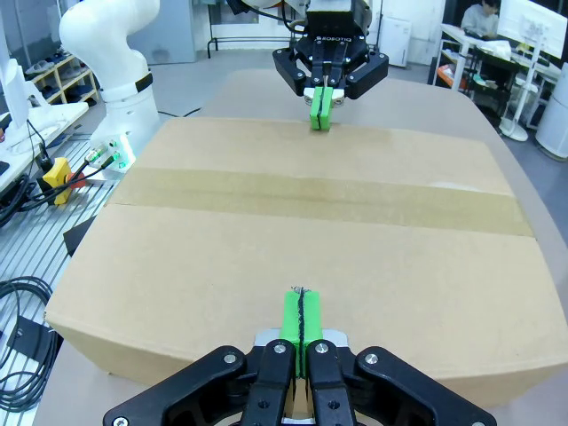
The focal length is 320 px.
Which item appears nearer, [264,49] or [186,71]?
[186,71]

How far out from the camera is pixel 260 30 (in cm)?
340.6

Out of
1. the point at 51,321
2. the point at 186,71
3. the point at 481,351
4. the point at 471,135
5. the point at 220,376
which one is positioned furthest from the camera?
the point at 186,71

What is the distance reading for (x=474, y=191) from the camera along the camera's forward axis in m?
0.238

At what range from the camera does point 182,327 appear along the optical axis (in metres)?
0.156

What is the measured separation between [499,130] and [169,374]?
10.346 feet

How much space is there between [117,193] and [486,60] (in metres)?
2.752

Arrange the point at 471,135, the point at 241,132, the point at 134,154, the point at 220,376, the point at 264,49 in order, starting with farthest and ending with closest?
the point at 264,49
the point at 134,154
the point at 471,135
the point at 241,132
the point at 220,376

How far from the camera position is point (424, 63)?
355.0 cm

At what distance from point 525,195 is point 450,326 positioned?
0.399m

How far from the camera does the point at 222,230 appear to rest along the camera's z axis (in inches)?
8.10

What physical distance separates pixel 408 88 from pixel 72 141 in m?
0.933

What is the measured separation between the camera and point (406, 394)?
8.0 centimetres

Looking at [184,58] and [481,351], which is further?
[184,58]

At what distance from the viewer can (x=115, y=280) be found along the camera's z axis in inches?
6.54

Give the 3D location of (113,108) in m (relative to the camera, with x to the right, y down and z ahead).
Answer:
(-0.356, -0.232, 0.575)

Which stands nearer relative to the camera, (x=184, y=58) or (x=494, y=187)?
(x=494, y=187)

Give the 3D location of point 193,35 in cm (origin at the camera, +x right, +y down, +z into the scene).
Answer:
(-103.5, -210.4, 315.2)

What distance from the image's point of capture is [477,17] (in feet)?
7.333

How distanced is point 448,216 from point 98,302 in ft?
0.792

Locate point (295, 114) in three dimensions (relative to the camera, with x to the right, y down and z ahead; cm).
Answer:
(2.0, -18.9, 55.2)

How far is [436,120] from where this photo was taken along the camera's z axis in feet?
1.848

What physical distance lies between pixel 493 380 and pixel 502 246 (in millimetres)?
102
